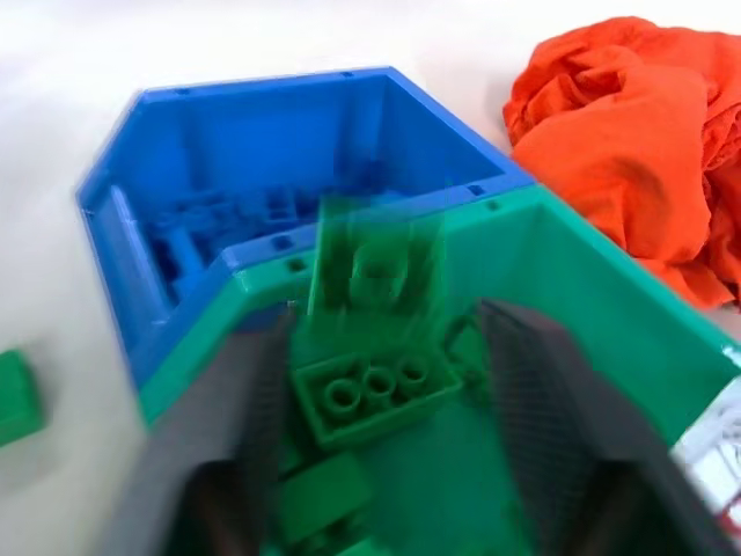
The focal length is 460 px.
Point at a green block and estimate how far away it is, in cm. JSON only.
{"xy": [21, 417], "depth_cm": 16.1}
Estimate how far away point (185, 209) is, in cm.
23.1
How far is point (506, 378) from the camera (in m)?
0.083
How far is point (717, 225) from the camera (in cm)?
28.1
